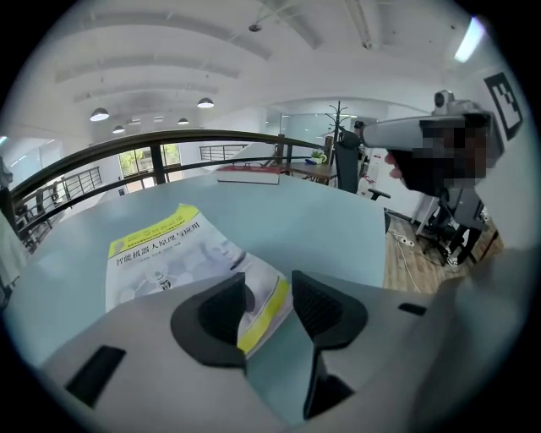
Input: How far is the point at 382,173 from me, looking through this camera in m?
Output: 2.81 m.
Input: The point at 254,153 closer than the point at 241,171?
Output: No.
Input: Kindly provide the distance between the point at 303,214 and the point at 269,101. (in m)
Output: 4.59 m.
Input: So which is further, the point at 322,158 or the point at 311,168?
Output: The point at 322,158.
